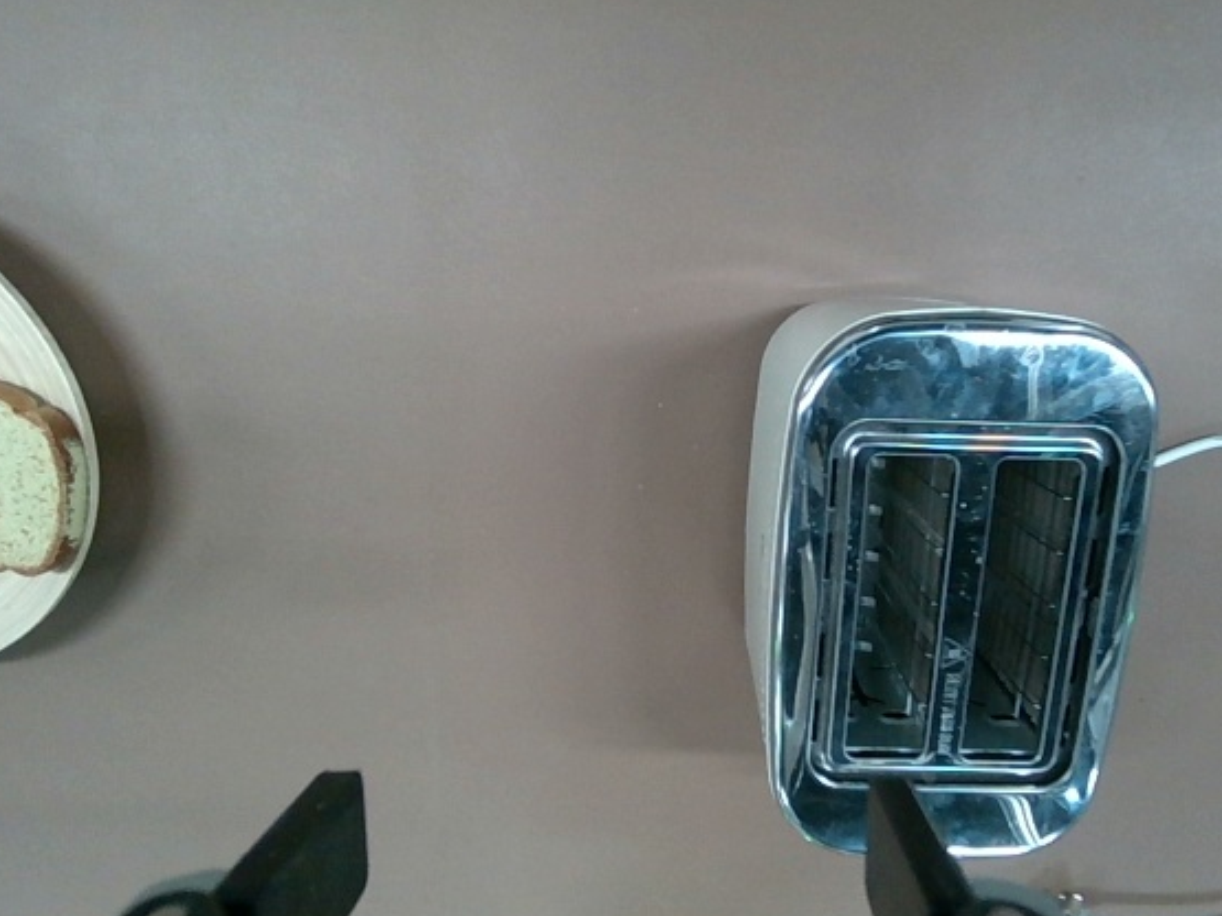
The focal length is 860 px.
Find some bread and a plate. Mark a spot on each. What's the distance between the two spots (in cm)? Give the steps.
Bread: at (25, 443), depth ≈ 47.6 cm
Plate: at (16, 349), depth ≈ 48.3 cm
Offset in the image plane ≈ 5.6 cm
Depth offset = 48.3 - 47.6 = 0.7 cm
Straight-line distance = √(offset in the image plane² + depth offset²) = √(5.6² + 0.7²) = 5.6 cm
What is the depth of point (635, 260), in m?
0.501
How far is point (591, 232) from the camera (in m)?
0.497
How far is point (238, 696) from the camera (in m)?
0.571
